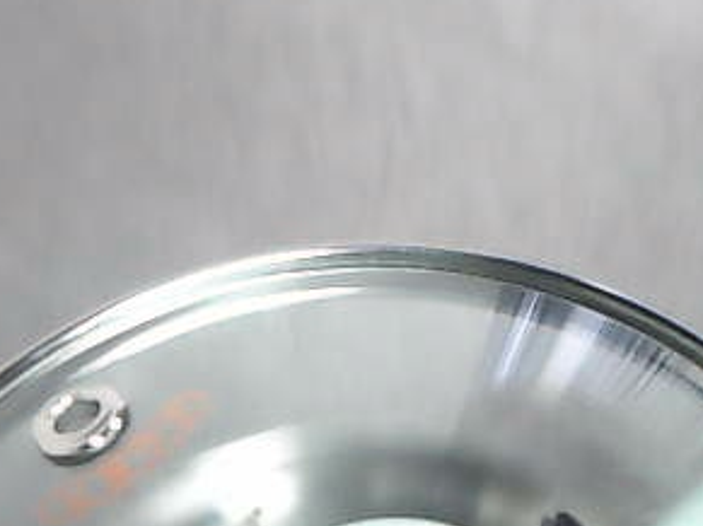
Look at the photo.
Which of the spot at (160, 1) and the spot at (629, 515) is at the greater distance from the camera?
the spot at (160, 1)
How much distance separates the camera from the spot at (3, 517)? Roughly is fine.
16 centimetres
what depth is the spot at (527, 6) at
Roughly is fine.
59 centimetres
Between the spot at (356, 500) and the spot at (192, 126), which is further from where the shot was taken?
the spot at (192, 126)
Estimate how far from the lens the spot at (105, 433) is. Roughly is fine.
17 centimetres
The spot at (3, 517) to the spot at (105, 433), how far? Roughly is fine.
2 centimetres
